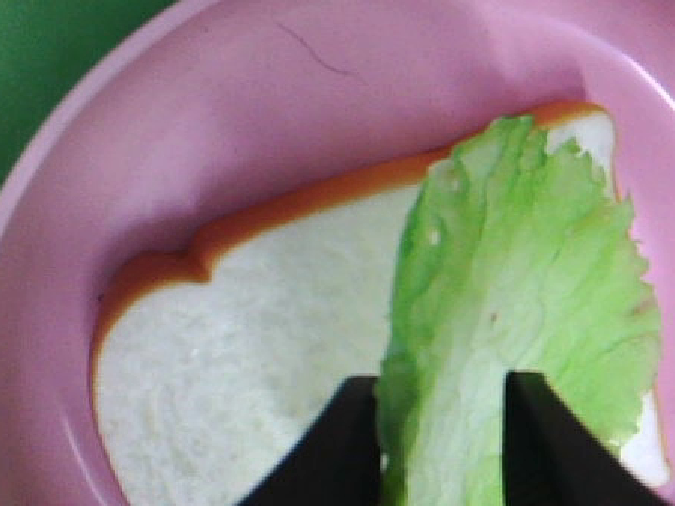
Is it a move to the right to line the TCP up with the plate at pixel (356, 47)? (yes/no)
no
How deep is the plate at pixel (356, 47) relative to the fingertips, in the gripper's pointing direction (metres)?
About 0.066 metres along the axis.
